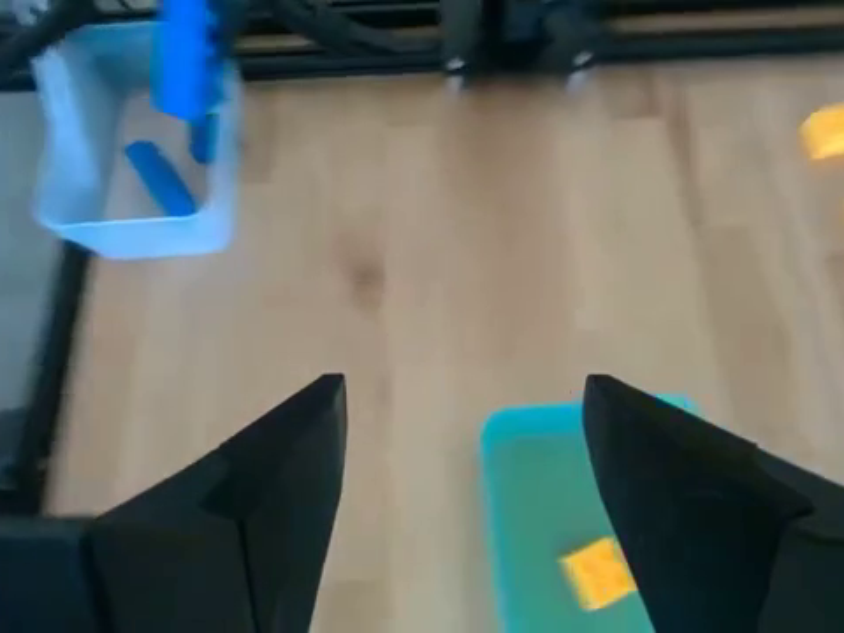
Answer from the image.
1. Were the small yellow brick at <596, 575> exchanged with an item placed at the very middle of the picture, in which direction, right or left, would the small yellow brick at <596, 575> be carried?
left
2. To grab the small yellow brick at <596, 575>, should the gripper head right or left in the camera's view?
right
